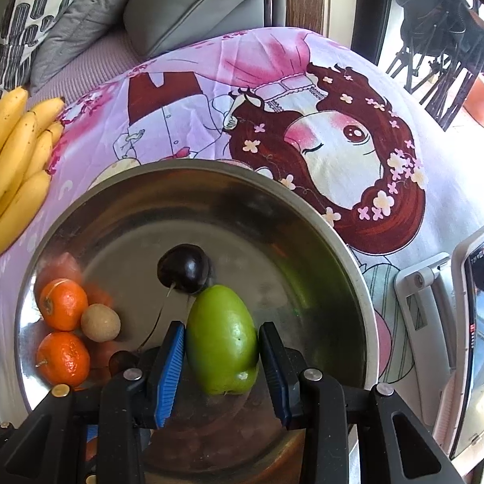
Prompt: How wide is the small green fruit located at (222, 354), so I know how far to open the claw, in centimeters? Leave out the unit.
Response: 3.2

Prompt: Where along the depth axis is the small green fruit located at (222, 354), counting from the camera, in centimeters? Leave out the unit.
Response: 10.1

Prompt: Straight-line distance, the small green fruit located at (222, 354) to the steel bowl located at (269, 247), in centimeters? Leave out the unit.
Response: 6.9

